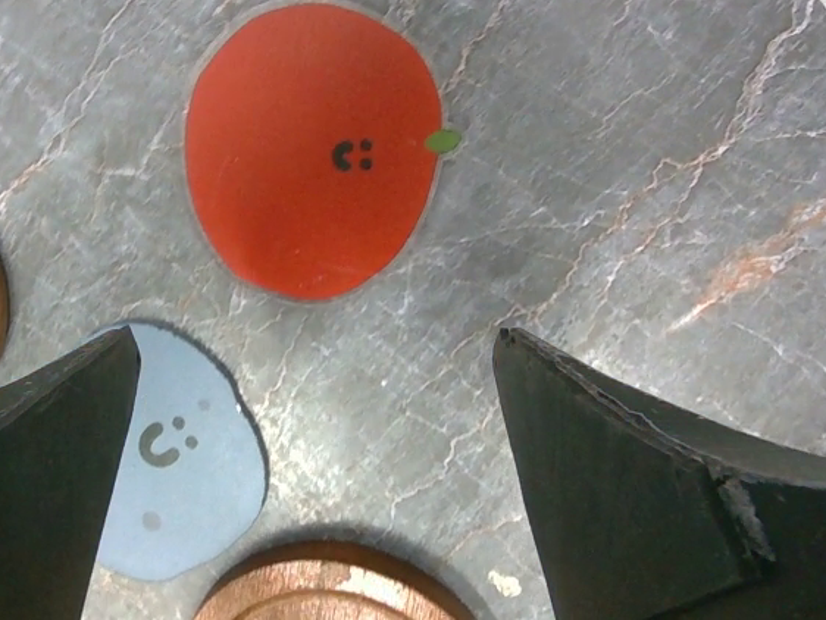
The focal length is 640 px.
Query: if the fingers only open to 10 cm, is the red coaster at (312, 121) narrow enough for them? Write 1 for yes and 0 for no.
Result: 1
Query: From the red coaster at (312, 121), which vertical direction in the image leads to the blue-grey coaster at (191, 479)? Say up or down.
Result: down
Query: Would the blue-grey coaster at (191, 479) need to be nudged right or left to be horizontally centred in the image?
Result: right
